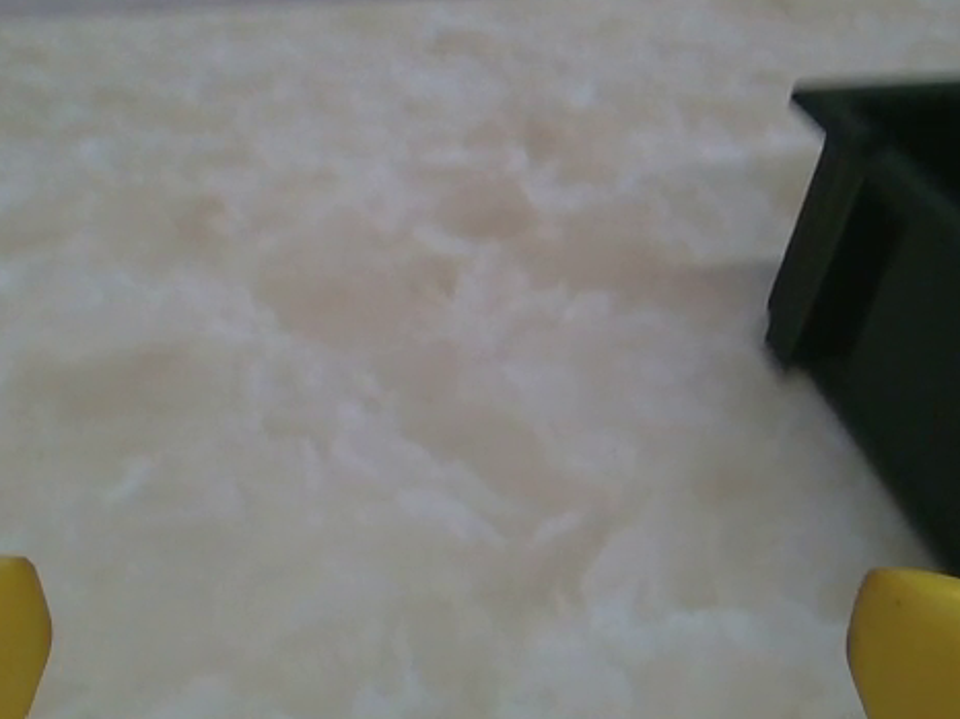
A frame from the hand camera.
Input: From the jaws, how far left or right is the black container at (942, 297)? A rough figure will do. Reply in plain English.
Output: Centering the tool tip on the black container at (942, 297) calls for a sideways translation of 12 cm to the right.
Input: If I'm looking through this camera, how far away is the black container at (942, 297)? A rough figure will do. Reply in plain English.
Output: Along the camera's viewing axis, the black container at (942, 297) is 19 cm out.
